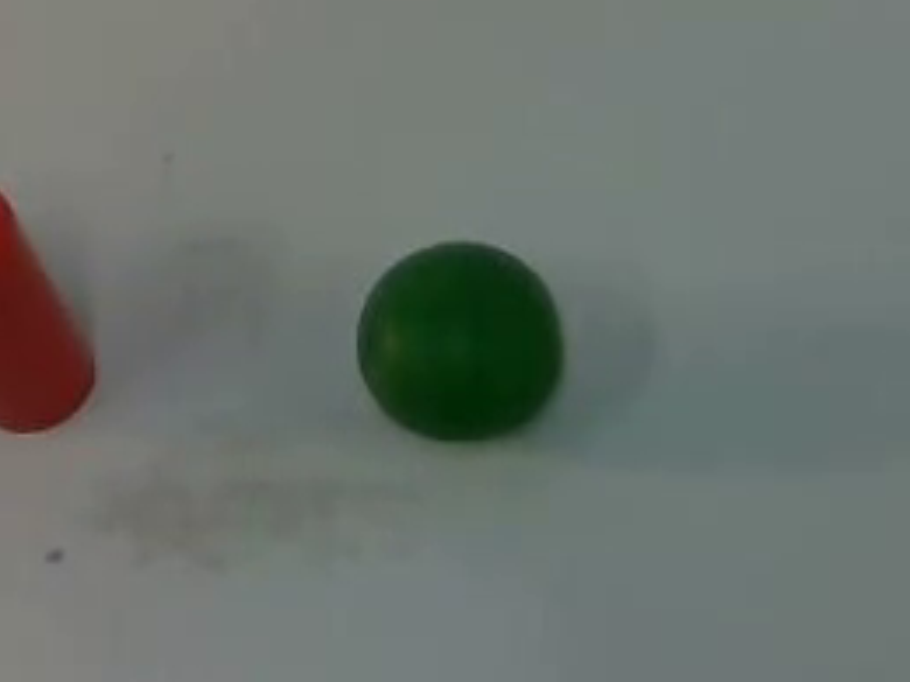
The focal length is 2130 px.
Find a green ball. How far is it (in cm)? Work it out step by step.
Position in the image: (463, 323)
Endpoints: (358, 341), (561, 341)
Size in pixels = 561 - 358 = 203 px
Real size ~ 4.3 cm
Distance from the camera = focal length * real size / size in pixels = 2130 * 4.3 / 203 = 45.1 cm
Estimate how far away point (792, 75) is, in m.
0.526
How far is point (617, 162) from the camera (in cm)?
51.6
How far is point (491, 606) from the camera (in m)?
0.461
